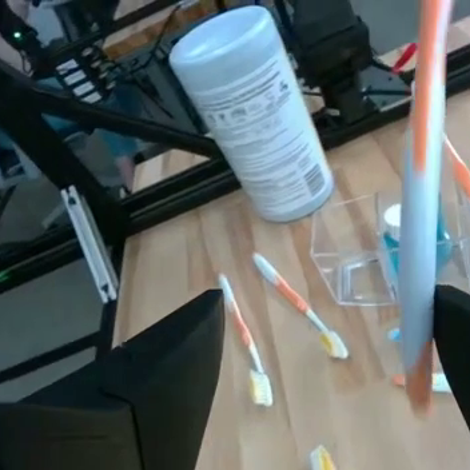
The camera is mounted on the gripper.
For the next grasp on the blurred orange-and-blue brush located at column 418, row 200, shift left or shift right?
right
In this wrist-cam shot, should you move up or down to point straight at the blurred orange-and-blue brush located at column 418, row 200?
up
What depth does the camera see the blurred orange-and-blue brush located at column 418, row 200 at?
around 10.3 centimeters
